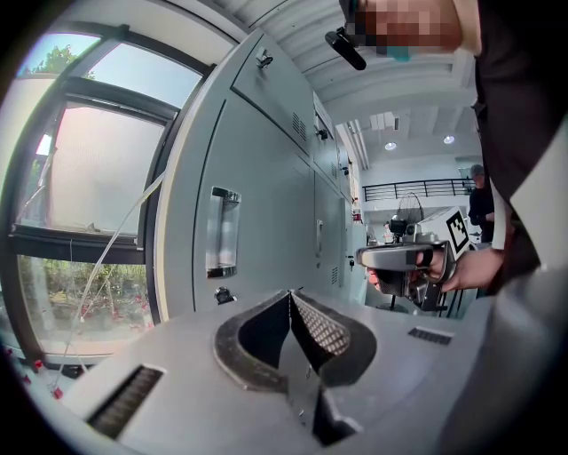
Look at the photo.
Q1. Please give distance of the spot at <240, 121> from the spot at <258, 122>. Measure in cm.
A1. 4.5 centimetres.

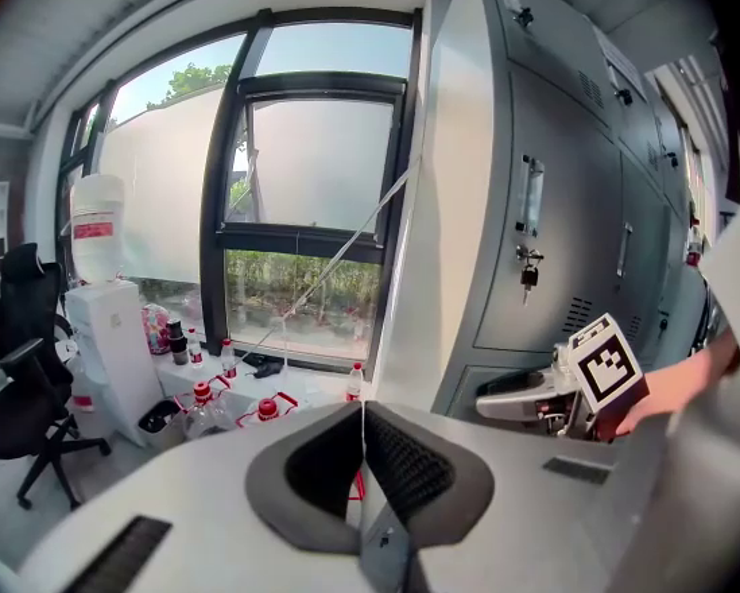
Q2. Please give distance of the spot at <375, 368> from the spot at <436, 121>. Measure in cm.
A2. 103.6 centimetres.

